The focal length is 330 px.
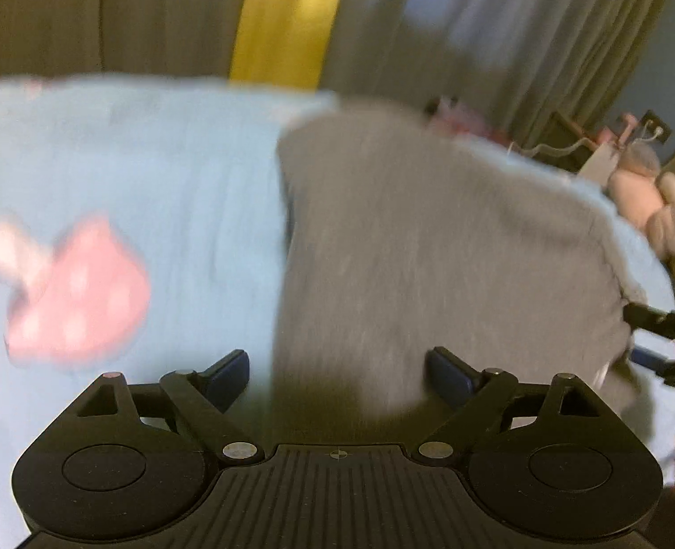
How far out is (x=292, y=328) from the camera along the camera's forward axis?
0.582ft

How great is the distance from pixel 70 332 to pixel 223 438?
0.534ft

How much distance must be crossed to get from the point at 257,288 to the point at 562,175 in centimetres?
69.7

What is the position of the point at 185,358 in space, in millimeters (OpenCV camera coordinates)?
(-86, 47, 170)

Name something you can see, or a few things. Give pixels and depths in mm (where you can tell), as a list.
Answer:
- pale blue sheet (159, 180): 235 mm
- yellow strip (287, 29): 817 mm
- pale pink soft toy (647, 202)
- pants (425, 256)

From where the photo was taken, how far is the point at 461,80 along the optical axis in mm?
1087

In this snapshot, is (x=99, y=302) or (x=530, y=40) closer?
(x=99, y=302)

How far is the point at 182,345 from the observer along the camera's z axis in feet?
0.569

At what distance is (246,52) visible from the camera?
860 mm

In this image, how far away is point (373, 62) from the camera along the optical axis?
933 mm

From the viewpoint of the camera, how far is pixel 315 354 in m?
0.168

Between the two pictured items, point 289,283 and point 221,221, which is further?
point 221,221

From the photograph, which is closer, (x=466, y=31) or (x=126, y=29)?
(x=126, y=29)

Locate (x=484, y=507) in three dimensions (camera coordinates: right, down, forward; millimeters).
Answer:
(25, 41, 43)

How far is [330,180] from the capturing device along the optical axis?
0.733 ft

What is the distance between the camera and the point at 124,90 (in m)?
0.331

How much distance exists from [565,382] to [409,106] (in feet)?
4.174

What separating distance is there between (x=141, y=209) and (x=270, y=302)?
0.124 metres
